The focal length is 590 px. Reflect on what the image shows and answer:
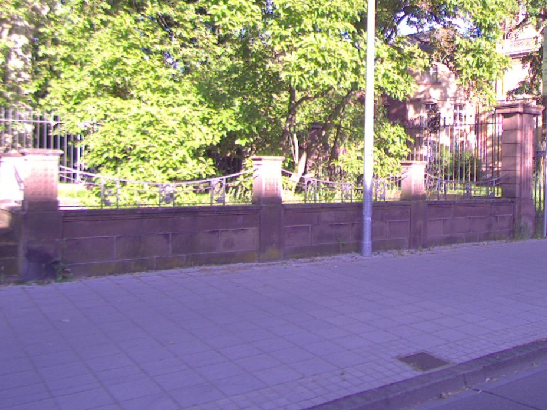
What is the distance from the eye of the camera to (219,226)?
8463mm

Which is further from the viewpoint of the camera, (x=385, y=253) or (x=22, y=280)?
(x=385, y=253)

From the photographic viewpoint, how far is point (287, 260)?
867 cm

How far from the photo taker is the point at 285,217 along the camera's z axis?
29.3 feet

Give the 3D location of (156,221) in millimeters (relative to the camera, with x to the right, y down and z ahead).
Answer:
(-1484, 199, 8036)

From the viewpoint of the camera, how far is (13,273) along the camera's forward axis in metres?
7.53

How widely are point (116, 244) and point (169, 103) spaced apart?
4.31 m

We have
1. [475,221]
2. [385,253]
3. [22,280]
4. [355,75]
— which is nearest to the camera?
[22,280]

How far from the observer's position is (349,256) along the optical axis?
9.08 m

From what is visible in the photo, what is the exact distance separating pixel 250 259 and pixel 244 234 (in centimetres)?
38

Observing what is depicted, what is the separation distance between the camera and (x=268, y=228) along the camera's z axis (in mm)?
8758

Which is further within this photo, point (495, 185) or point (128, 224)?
point (495, 185)

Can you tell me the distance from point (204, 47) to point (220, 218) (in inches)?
678

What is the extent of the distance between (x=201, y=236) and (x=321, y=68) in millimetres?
2839

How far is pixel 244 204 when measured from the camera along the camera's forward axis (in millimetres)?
8555

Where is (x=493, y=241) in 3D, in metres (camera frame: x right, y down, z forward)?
(4.23, 0.70, 10.83)

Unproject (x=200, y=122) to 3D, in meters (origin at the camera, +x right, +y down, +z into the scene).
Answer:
(-1.38, -1.54, 11.67)

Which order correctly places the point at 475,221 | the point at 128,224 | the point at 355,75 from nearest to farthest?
the point at 128,224
the point at 355,75
the point at 475,221

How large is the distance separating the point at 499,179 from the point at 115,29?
832 cm

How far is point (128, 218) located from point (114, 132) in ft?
13.2

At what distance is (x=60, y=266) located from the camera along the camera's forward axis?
24.4 feet

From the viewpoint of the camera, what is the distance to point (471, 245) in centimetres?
1035

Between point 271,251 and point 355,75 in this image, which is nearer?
point 271,251
